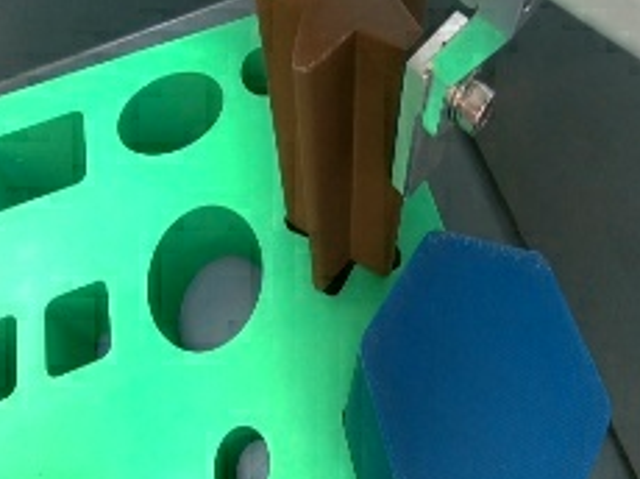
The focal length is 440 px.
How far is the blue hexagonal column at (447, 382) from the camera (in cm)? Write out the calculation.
Real span ≈ 4.8 cm
Edge pixels: (360, 362), (607, 421)
Apparent span = √((607 - 360)² + (421 - 362)²) = 254 px
Distance from the camera = focal length × real span / apparent span = 440 × 4.8 / 254 = 8.3 cm
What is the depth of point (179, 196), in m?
0.21
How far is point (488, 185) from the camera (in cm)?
27.6
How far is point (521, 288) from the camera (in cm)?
9.3
